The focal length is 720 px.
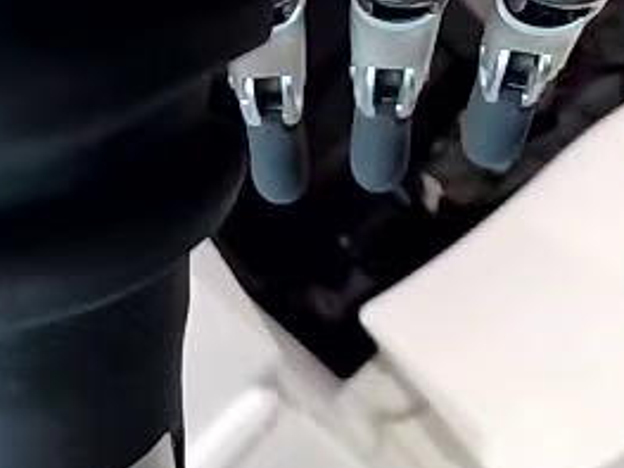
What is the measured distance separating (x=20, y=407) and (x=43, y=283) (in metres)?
0.012

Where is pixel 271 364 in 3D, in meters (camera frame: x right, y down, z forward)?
(-0.021, 0.071, 0.388)

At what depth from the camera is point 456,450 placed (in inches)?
18.61

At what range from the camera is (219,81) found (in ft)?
0.249

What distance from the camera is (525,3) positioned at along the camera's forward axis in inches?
4.88

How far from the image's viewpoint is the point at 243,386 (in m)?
0.368

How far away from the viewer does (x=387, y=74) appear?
0.154m

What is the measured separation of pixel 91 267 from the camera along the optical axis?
0.186ft

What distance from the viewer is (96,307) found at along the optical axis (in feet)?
0.194

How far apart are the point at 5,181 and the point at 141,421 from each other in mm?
26

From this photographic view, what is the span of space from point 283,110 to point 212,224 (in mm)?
94

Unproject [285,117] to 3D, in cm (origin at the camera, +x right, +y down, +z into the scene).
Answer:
(-0.5, -2.5, 15.6)

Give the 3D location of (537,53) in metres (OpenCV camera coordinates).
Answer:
(0.044, -0.035, 0.139)

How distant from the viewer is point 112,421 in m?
0.065

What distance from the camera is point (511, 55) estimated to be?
0.468ft
